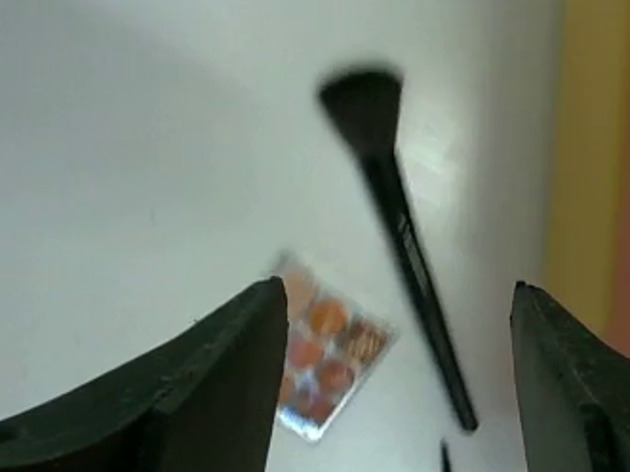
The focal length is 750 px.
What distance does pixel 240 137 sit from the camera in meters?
0.34

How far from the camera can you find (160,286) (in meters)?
0.35

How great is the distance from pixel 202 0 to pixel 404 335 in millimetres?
182

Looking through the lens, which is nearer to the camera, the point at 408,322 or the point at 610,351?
the point at 610,351

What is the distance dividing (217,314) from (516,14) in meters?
0.27

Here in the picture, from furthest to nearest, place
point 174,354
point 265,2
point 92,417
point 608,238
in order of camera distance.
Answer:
point 265,2 → point 608,238 → point 174,354 → point 92,417

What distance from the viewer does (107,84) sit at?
0.33 metres

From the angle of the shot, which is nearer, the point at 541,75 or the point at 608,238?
the point at 608,238

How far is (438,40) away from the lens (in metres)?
0.34

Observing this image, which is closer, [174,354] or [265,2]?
[174,354]

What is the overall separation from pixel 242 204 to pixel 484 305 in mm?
129

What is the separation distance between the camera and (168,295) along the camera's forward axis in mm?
356

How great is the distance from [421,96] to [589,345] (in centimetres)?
25.5

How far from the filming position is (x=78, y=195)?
13.50 inches

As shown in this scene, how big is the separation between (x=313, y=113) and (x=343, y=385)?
0.436ft

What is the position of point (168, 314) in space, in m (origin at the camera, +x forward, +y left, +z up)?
(0.358, 0.066, -0.036)

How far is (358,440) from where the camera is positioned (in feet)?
1.25

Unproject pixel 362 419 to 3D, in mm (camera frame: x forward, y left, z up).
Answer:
(377, -24, -91)

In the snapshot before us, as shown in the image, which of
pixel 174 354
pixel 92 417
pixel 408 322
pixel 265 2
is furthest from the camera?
pixel 408 322

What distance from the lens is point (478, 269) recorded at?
1.197 feet

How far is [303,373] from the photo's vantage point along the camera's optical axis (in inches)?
14.46

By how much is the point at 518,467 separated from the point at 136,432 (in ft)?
1.15

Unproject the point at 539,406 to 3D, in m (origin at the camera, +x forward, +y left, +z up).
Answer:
(0.103, -0.032, -0.024)
